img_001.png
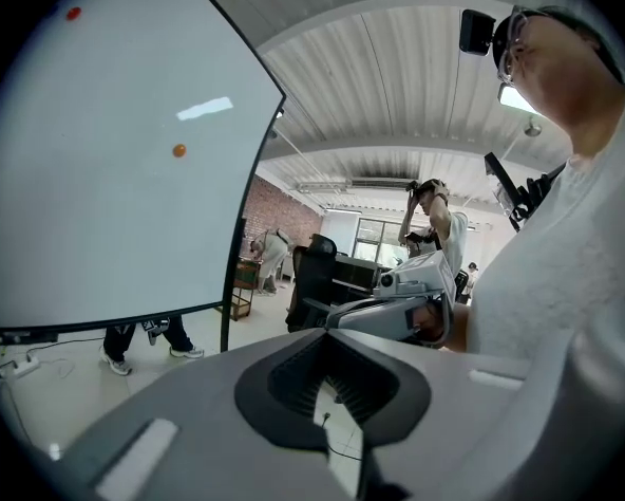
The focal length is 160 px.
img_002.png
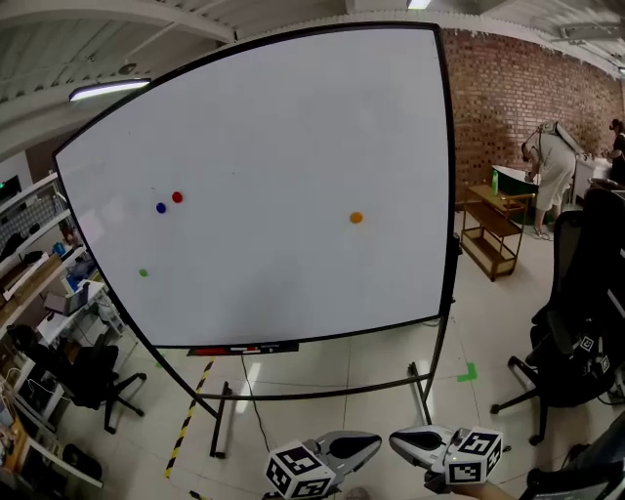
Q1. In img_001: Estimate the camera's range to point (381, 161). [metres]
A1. around 2.69 m

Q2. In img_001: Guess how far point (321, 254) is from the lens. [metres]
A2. around 1.34 m

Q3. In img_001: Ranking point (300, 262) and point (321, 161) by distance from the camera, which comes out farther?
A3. point (321, 161)

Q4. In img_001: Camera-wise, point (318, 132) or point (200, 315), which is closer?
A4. point (200, 315)

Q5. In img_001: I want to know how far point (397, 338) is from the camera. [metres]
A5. around 0.11 m

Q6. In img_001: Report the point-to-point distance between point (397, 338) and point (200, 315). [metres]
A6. around 2.59 m

